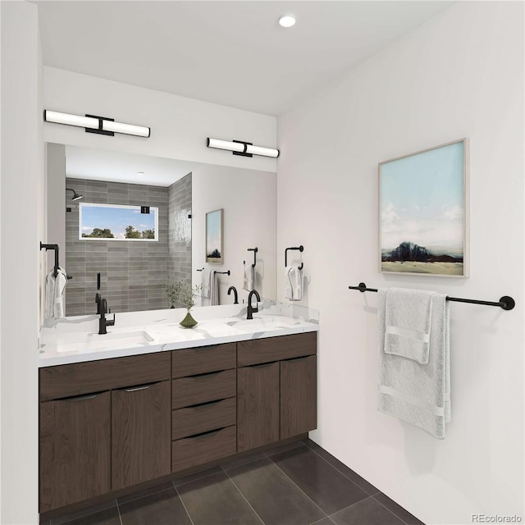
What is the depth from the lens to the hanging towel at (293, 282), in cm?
273.8
